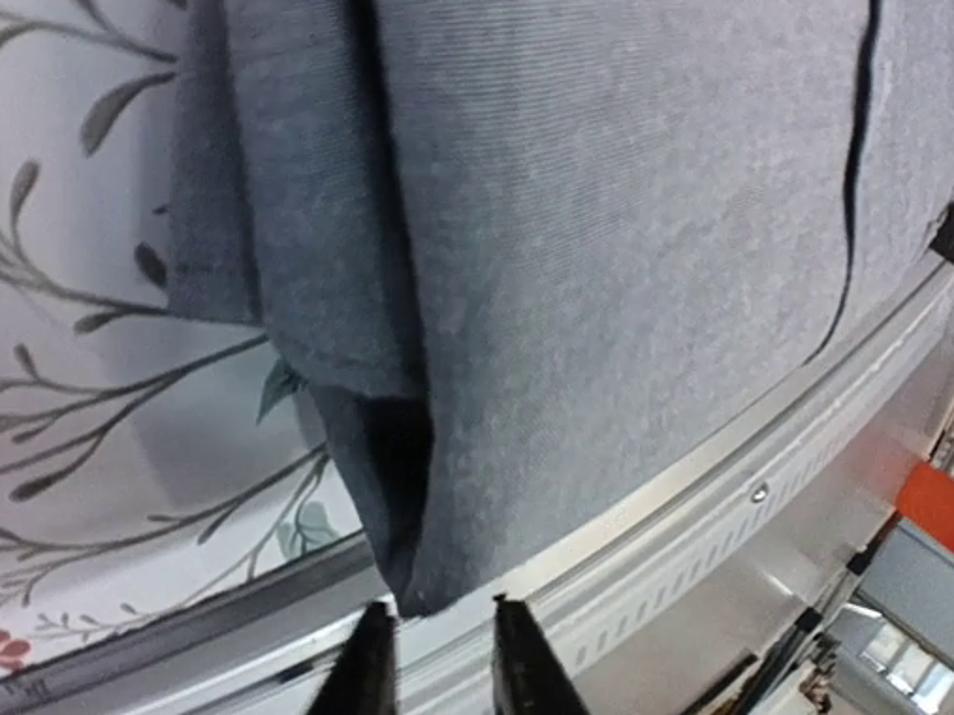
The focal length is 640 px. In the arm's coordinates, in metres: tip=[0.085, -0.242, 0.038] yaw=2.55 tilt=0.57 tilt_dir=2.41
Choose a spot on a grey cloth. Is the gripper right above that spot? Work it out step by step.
Grey cloth: at (552, 119)
Where the gripper would land: (347, 491)
Gap right in the image: about 0.010 m
Gap up in the image: about 0.078 m
Image right, in the arm's axes = (cos(yaw), sin(yaw)) = (cos(2.55), sin(2.55)) = (-0.830, 0.558)
Image up, in the arm's axes = (-sin(yaw), cos(yaw)) = (-0.558, -0.830)
Move = gap right * image right + gap up * image up = 0.010 * (-0.830, 0.558) + 0.078 * (-0.558, -0.830) = (-0.052, -0.059) m
New position = tip + move = (0.085, -0.242) + (-0.052, -0.059) = (0.033, -0.301) m
Length of the move = sqrt((-0.052)^2 + (-0.059)^2) = 0.079 m
Lined up (within 0.02 m)? 0.079 >= 0.02, so no
